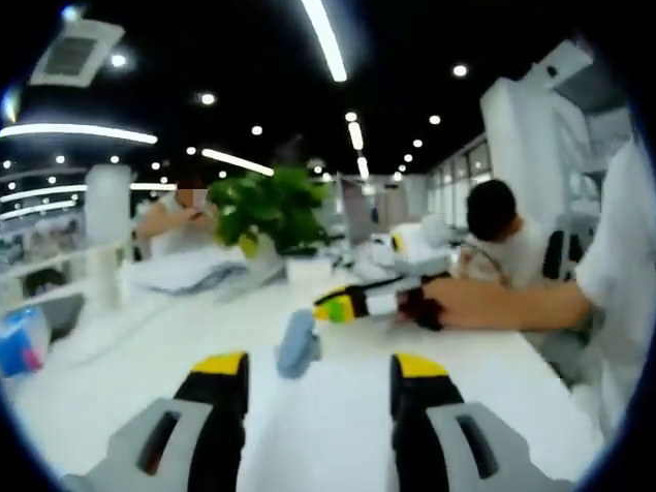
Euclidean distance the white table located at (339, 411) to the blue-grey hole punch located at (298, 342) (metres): 0.07
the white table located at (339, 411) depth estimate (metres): 0.14
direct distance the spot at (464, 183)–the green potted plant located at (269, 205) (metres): 5.20
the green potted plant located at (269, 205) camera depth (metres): 0.44
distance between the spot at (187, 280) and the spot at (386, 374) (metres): 0.44
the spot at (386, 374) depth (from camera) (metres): 0.18
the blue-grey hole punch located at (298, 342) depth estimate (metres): 0.19
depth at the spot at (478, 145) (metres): 3.46
